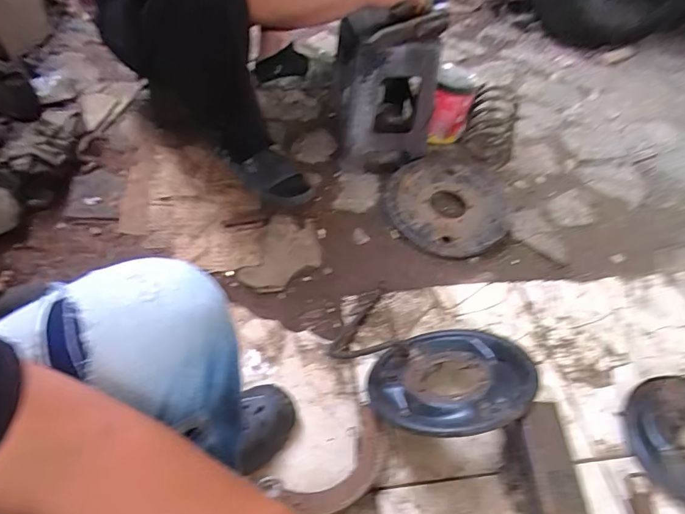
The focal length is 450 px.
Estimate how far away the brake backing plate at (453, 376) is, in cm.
74.8
